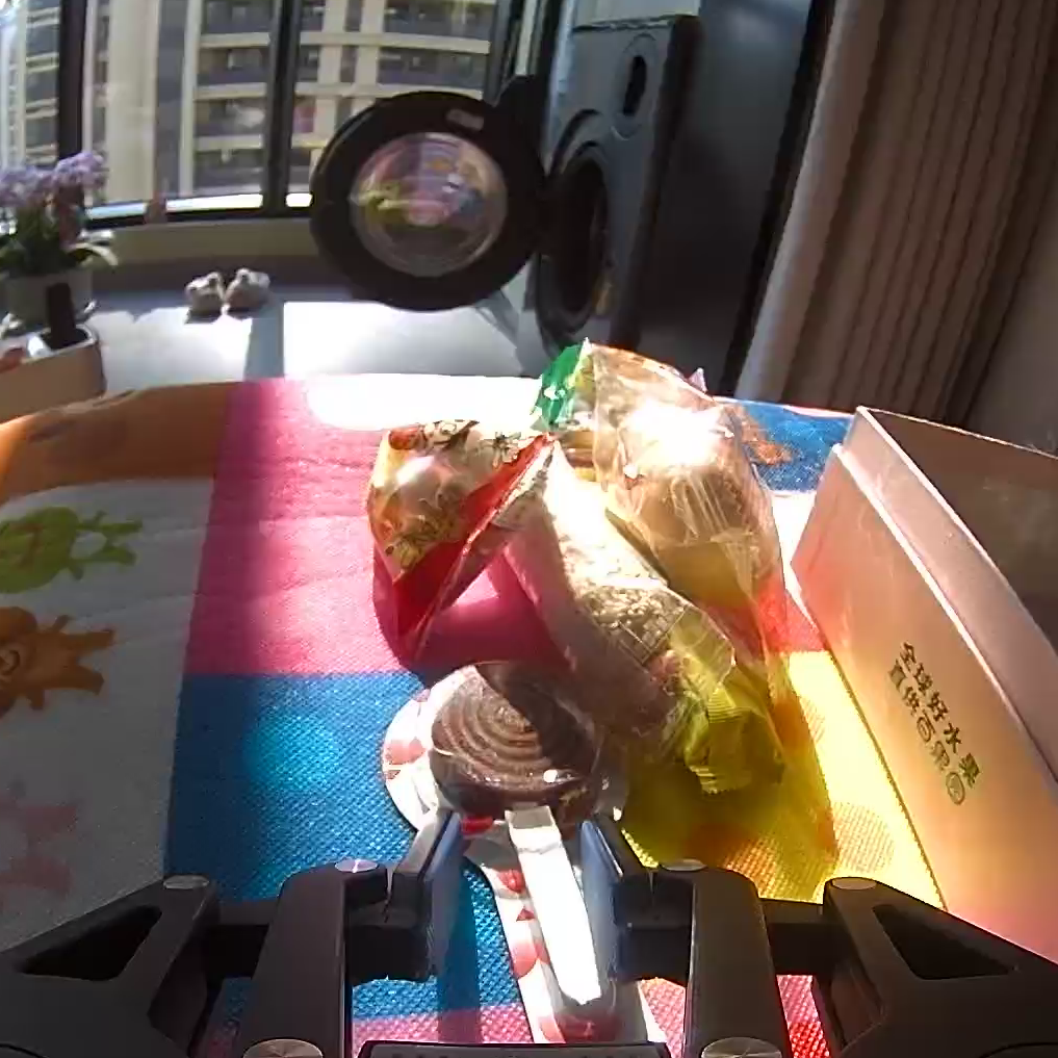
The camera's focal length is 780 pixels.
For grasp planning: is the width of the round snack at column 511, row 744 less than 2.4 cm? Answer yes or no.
no
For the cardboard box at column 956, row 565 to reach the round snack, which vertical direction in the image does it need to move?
down
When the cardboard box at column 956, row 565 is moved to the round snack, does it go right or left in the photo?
left
